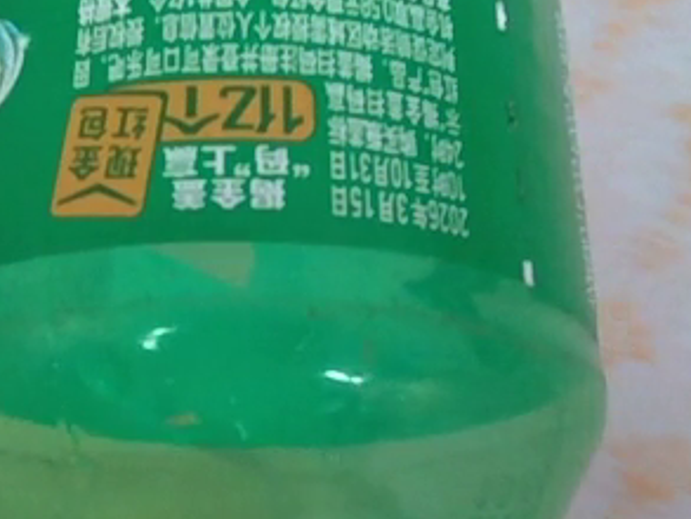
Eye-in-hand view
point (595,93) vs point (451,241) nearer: point (451,241)
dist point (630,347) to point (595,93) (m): 0.14
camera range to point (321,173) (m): 0.06
